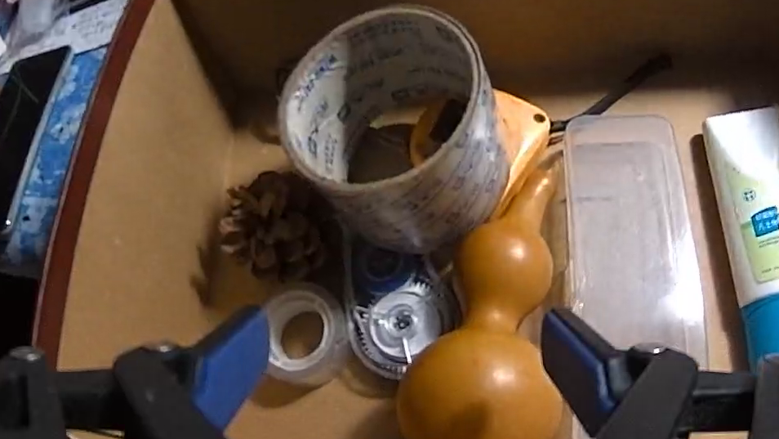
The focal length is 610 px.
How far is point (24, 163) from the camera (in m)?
0.358
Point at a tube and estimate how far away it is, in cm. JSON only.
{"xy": [750, 159], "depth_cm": 24.2}
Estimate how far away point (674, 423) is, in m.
0.076
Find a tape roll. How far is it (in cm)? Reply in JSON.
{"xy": [388, 60], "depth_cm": 26.1}
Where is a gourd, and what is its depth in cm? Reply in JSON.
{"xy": [478, 406], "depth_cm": 18.6}
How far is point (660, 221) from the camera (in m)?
0.246
